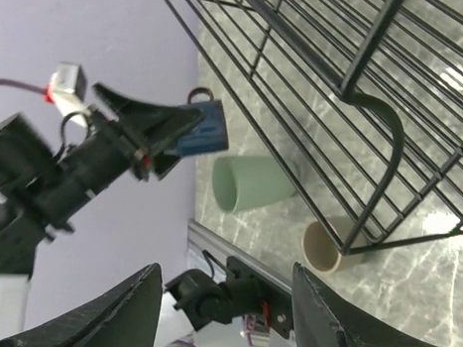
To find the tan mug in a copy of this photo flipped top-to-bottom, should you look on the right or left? Right.
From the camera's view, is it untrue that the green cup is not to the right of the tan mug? No.
